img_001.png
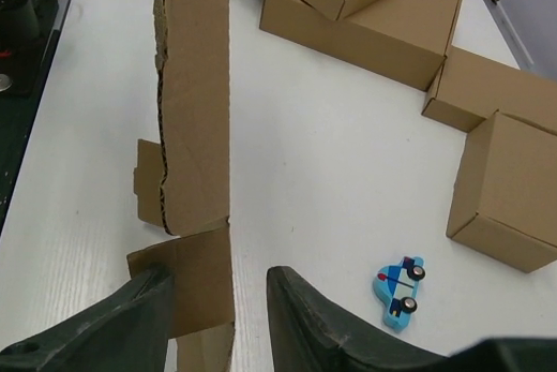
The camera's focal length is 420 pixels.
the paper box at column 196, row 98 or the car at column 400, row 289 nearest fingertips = paper box
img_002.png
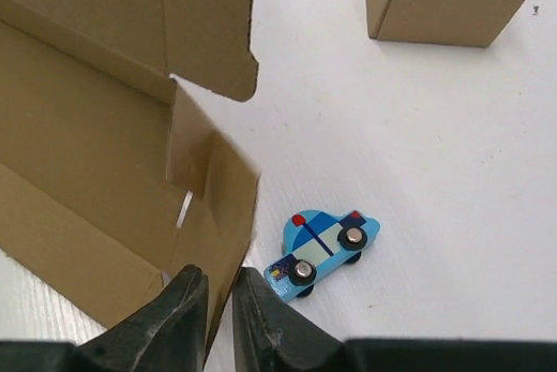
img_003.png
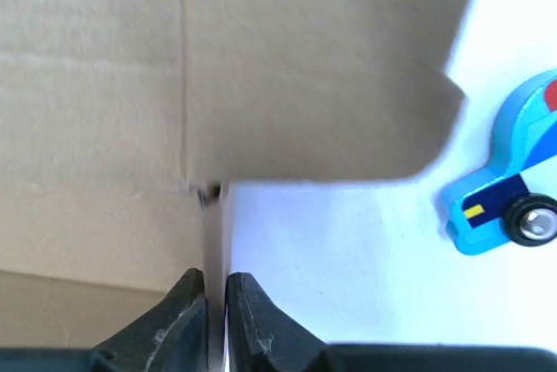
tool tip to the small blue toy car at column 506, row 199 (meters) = 0.095
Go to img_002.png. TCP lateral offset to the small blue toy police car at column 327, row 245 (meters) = 0.064 to the right
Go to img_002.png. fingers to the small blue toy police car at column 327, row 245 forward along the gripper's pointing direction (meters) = 0.073
